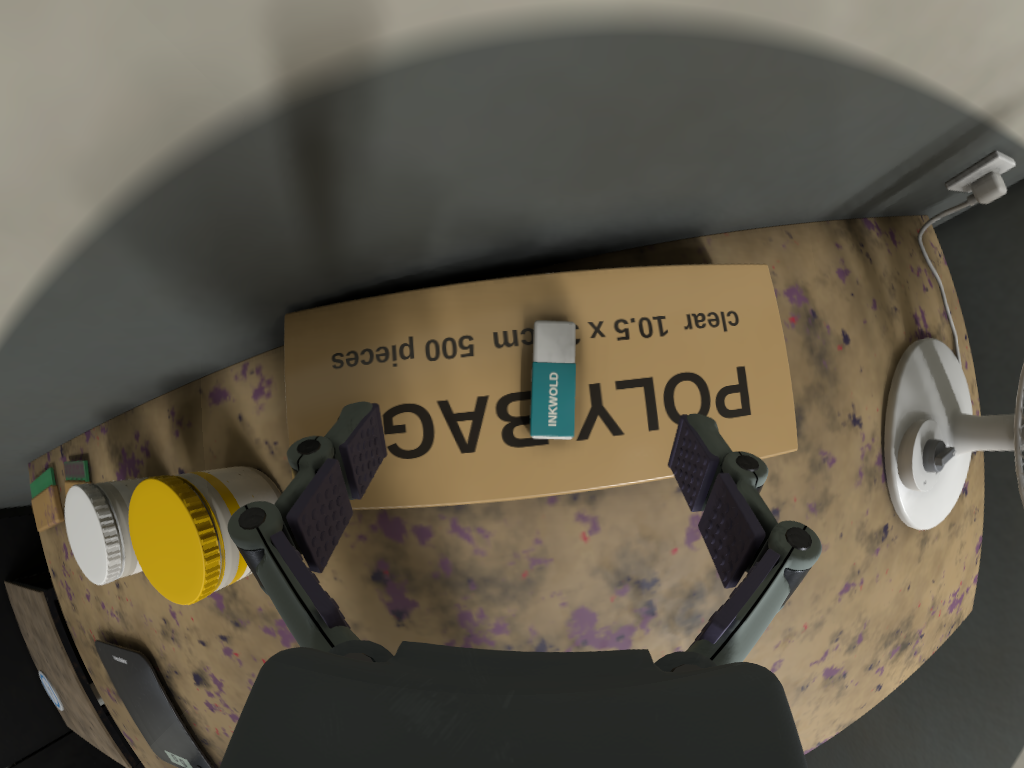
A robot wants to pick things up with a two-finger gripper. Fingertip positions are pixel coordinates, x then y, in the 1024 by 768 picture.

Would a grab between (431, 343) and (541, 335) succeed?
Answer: No

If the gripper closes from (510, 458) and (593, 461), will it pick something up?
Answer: No

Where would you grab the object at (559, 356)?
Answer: [[510, 378], [592, 381]]

